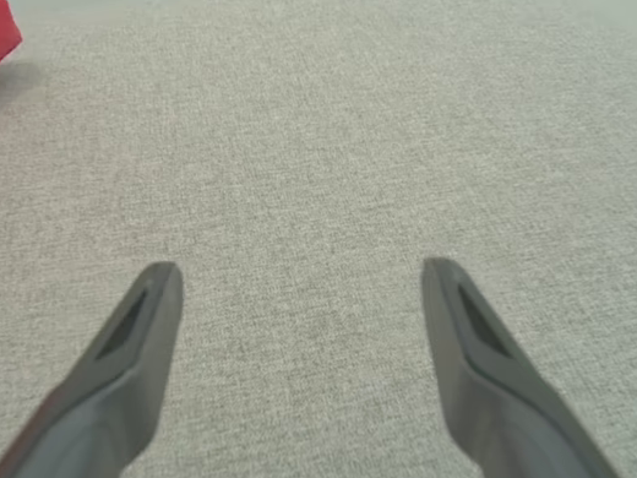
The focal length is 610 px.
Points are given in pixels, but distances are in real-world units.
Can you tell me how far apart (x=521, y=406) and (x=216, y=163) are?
0.629ft

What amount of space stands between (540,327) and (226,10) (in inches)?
10.35

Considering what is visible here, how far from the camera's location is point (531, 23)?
1.180ft

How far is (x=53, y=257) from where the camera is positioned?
0.210 meters

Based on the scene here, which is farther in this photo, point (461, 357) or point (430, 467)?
point (430, 467)

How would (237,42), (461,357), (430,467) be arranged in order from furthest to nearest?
(237,42) → (430,467) → (461,357)

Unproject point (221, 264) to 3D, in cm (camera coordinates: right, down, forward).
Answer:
(-3.5, 0.9, 21.2)

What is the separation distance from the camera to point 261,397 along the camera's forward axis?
178mm

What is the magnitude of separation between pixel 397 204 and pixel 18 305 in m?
0.142

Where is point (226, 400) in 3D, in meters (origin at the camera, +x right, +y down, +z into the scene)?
(-0.028, 0.048, 0.177)

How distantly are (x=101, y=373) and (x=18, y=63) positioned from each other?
0.285 m

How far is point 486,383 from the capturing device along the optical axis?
0.083 m

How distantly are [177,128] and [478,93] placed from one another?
14.7cm

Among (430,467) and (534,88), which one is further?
(534,88)

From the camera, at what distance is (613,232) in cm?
23.2

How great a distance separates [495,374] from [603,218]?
178mm

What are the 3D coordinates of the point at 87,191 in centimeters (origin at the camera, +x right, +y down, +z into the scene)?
(-9.3, -1.9, 23.5)

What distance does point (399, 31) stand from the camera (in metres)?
0.344

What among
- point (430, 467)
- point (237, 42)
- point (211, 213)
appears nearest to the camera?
point (430, 467)

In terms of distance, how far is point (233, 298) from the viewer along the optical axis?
0.660ft

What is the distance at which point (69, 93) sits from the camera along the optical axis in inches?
11.32

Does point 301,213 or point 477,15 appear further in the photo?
point 477,15

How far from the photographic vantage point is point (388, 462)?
0.167m
